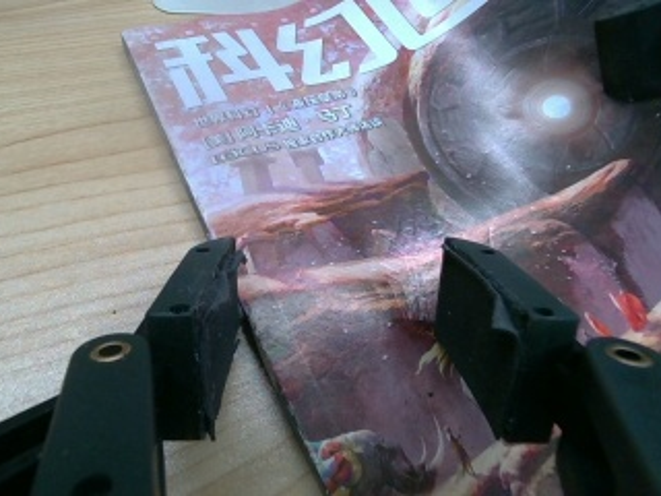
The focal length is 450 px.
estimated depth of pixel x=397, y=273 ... 111mm.
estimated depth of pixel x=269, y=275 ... 108mm.
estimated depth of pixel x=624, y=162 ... 149mm.
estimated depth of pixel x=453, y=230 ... 121mm.
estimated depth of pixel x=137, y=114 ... 147mm.
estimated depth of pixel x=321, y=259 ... 118mm.
